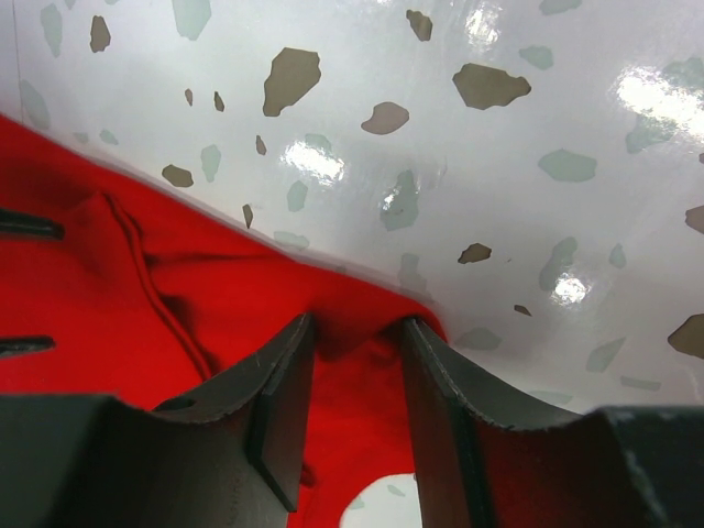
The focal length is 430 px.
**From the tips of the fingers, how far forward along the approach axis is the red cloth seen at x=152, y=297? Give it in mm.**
20 mm.

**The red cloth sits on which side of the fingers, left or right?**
Left.

